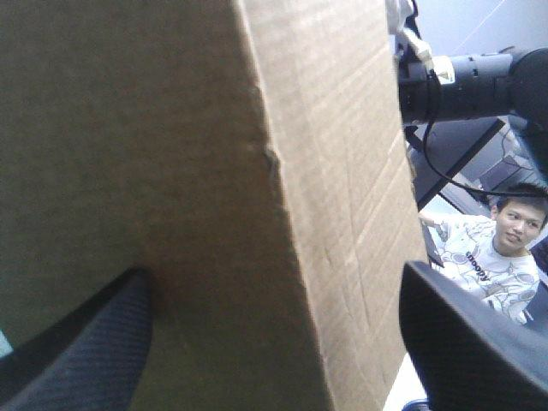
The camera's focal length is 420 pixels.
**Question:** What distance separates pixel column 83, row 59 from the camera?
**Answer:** Approximately 4.0 inches

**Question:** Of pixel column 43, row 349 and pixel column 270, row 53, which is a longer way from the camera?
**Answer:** Pixel column 270, row 53

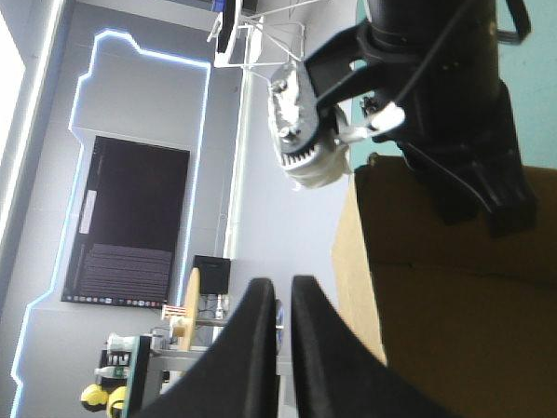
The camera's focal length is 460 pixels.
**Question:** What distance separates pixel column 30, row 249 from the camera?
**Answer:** Approximately 156.7 inches

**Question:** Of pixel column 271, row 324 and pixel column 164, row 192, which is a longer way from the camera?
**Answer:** Pixel column 164, row 192

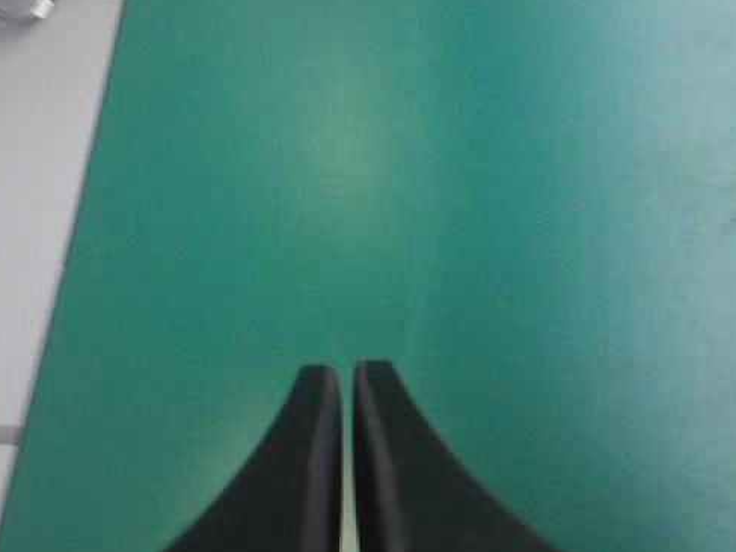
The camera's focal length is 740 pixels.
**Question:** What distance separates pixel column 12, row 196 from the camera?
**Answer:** Approximately 65.7 inches

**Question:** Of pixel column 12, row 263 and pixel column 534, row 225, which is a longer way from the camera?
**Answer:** Pixel column 12, row 263

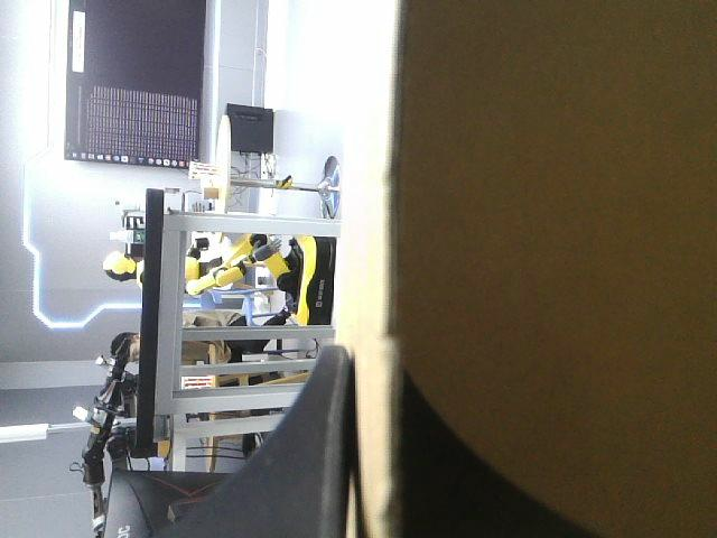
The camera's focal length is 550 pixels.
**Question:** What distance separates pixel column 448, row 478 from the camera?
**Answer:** Approximately 2.8 inches

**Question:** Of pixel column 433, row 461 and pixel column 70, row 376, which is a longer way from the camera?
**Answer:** Pixel column 70, row 376

